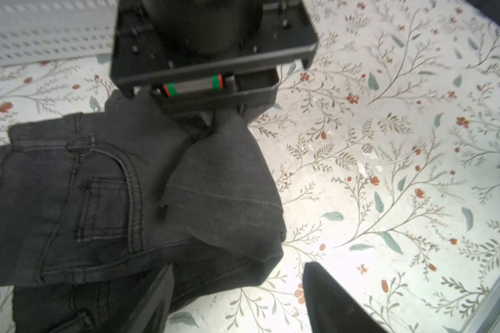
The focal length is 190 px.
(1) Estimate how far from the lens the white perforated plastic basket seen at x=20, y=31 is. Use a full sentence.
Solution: The distance from the camera to the white perforated plastic basket seen at x=20, y=31 is 211 mm.
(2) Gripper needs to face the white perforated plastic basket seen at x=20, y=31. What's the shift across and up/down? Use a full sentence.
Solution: To point right at the white perforated plastic basket seen at x=20, y=31, I need to shift 244 mm left and 120 mm up.
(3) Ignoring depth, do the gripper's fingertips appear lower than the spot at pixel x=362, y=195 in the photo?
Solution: Yes.
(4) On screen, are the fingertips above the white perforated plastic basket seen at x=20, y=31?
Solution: No.
